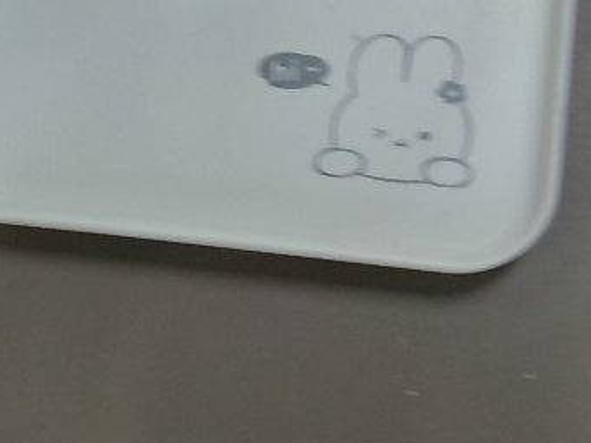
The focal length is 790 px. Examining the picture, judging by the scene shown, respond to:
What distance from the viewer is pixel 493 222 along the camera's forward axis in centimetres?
30.3

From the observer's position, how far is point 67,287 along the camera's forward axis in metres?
0.31

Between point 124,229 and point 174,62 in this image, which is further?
point 174,62

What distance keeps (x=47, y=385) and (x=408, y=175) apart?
160mm

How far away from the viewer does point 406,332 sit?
0.966 feet

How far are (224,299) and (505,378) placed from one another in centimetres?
10.8

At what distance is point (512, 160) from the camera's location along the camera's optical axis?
0.31m

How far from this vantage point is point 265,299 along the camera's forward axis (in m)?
0.30

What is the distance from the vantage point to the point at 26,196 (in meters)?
0.32

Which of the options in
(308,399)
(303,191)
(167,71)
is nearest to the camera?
(308,399)

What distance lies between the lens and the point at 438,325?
0.966ft

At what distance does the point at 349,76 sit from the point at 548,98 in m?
0.08

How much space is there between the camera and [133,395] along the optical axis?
293mm

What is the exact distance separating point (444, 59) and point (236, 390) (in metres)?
0.15

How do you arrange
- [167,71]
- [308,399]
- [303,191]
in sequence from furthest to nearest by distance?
[167,71] → [303,191] → [308,399]

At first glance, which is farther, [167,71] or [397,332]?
[167,71]

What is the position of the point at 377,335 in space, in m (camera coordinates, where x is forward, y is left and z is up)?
(0.295, -0.030, -0.043)

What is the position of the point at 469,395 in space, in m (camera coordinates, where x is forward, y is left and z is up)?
(0.286, -0.063, -0.063)

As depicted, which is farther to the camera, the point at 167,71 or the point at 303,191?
the point at 167,71

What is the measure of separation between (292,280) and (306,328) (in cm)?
1.9

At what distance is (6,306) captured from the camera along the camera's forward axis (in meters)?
0.31

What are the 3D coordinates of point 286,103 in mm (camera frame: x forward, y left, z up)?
(324, 4, 47)

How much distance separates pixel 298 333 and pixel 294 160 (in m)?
0.07
